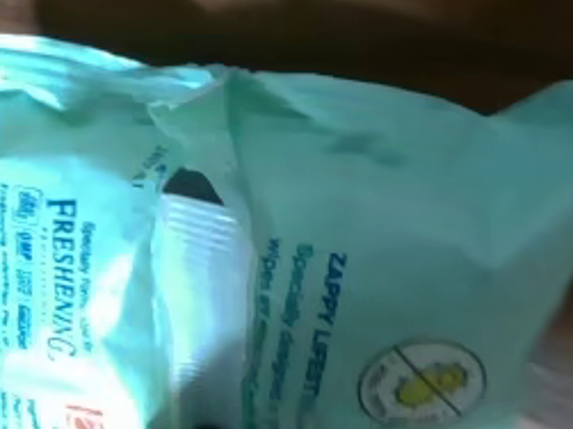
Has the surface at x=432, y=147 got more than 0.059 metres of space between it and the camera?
yes

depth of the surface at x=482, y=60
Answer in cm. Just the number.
9.7

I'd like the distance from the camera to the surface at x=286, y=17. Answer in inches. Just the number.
4.0

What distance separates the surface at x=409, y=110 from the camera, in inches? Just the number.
3.7

